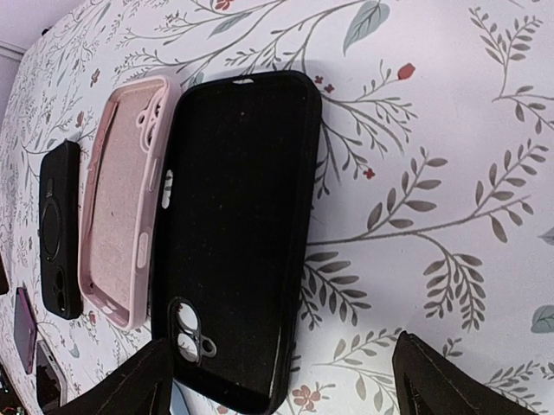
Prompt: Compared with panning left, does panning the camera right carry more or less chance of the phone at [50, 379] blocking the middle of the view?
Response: Less.

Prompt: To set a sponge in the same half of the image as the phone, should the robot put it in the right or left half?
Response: Left.

